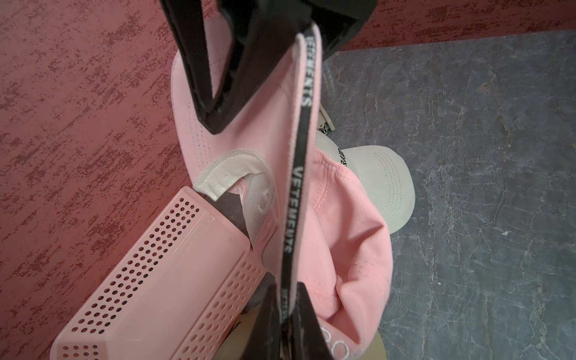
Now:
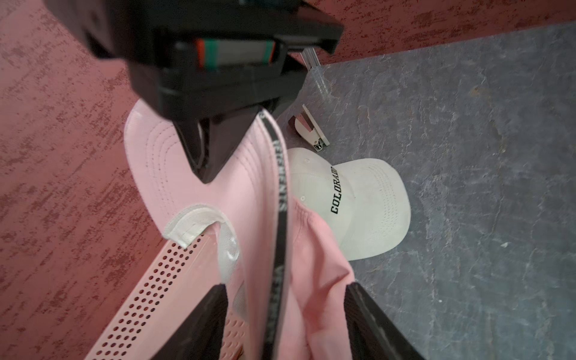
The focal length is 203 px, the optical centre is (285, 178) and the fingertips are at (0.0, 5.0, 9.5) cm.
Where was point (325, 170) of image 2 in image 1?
[334, 149]
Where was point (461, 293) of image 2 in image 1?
[461, 277]
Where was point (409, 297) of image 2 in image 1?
[409, 278]
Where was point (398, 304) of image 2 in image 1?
[397, 285]
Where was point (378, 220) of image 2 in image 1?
[382, 204]
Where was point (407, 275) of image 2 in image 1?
[408, 258]
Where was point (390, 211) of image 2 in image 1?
[395, 196]
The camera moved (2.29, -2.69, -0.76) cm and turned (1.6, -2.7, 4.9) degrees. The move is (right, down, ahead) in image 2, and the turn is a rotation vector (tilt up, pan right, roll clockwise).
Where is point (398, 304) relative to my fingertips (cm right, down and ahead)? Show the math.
Match in image 1: (397, 285)
Lens distortion: small
Without the rotation = (397, 285) rotated by (-1.6, 2.7, -4.9) degrees = (421, 285)
Disparity in x = 421 − 398 = 23 px
Pixels from centre = 421 − 285 = 136 px
Depth = (focal length × move right − pixels from centre × move ahead) / disparity = (203 × 2.29 − 136 × (-0.76)) / 23 = (464.87 − (-103.36)) / 23 = 568.23 / 23 = 24.7 cm
Right of the camera ≈ 13.8 cm
Down from the camera ≈ 14.4 cm
From the fingertips = (right, down, depth) − fingertips = (13.8, 14.4, 24.7) − (0.0, 5.0, 9.5) = (13.8, 9.4, 15.2) cm
Would the fingertips close on that exact spot? no
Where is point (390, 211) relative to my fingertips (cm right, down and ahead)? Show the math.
Match in image 1: (395, 196)
Lens distortion: small
Without the rotation = (395, 196) rotated by (-1.6, 2.7, -4.9) degrees = (409, 192)
Disparity in x = 409 − 390 = 19 px
Pixels from centre = 409 − 285 = 124 px
Depth = (focal length × move right − pixels from centre × move ahead) / disparity = (203 × 2.29 − 124 × (-0.76)) / 19 = (464.87 − (-94.24)) / 19 = 559.11 / 19 = 29.4 cm
Right of the camera ≈ 15.2 cm
Down from the camera ≈ 4.5 cm
From the fingertips = (right, down, depth) − fingertips = (15.2, 4.5, 29.4) − (0.0, 5.0, 9.5) = (15.2, -0.5, 19.9) cm
Would the fingertips close on that exact spot? no
